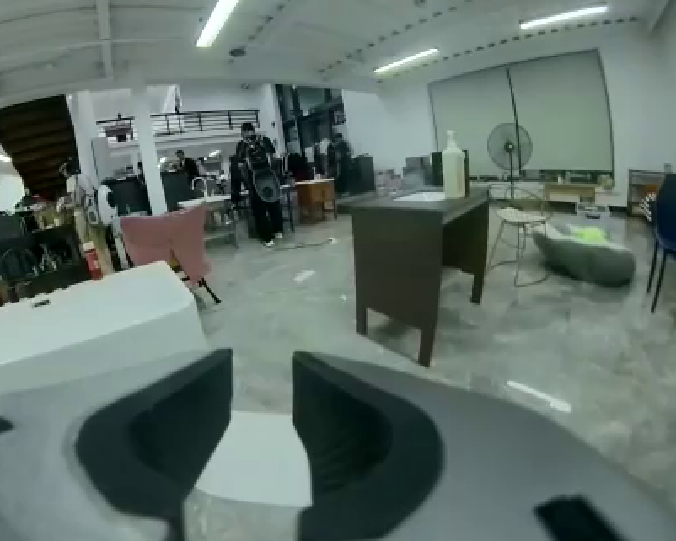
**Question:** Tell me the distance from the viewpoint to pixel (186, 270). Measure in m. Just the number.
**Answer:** 1.581

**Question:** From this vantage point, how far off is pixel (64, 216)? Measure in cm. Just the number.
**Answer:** 166.0

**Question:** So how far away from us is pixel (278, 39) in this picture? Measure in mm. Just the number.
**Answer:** 2503

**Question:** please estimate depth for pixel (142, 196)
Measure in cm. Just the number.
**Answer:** 261.1

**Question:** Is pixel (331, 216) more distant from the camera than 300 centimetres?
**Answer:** yes

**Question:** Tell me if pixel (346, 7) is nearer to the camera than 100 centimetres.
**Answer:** no

